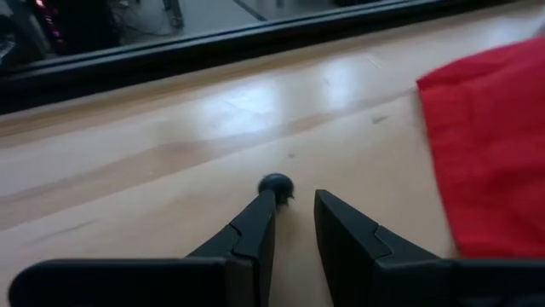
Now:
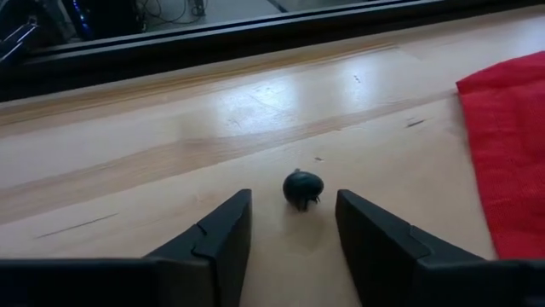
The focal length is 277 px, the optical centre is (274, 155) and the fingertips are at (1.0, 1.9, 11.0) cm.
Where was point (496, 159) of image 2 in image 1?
[450, 147]
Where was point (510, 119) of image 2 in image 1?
[462, 111]
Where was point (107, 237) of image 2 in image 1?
[100, 238]
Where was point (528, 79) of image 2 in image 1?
[476, 74]
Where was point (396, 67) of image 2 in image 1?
[364, 69]
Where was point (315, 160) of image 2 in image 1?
[290, 158]
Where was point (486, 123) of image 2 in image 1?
[442, 115]
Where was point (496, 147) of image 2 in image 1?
[451, 137]
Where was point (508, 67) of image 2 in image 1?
[461, 64]
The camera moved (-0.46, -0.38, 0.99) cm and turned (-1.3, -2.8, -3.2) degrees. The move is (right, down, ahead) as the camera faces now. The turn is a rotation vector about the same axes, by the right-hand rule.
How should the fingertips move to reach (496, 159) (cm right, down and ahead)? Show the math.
Same point in image 1: (450, 147)
Lens distortion: small
With the camera's turn undone = (450, 147) rotated by (1.3, 2.8, 3.2) degrees = (470, 151)
Disparity in x = 470 - 496 = -26 px
Pixels from centre = 470 - 274 = 196 px
Depth = (focal length · move right - pixels from centre · move ahead) / disparity = (277 · (-0.46) - 196 · 0.99) / (-26) = (-127.42 - 194.04) / (-26) = -321.46 / (-26) = 12.4 cm
Right of the camera ≈ 10.1 cm
Down from the camera ≈ 0.1 cm
Offset = (right, down, depth) - fingertips = (10.1, 0.1, 12.4) - (1.0, 1.9, 11.0) = (9.1, -1.8, 1.4) cm
Between the fingers? no
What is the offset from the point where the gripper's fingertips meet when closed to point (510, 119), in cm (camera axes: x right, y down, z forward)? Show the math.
Same point in image 1: (462, 111)
Lens distortion: small
With the camera's turn undone = (462, 111) rotated by (1.3, 2.8, 3.2) degrees = (486, 114)
Disparity in x = 486 - 510 = -24 px
Pixels from centre = 486 - 274 = 212 px
Depth = (focal length · move right - pixels from centre · move ahead) / disparity = (277 · (-0.46) - 212 · 0.99) / (-24) = (-127.42 - 209.88) / (-24) = -337.3 / (-24) = 14.1 cm
Right of the camera ≈ 12.2 cm
Down from the camera ≈ -1.9 cm
Offset = (right, down, depth) - fingertips = (12.2, -1.9, 14.1) - (1.0, 1.9, 11.0) = (11.2, -3.8, 3.1) cm
Between the fingers? no
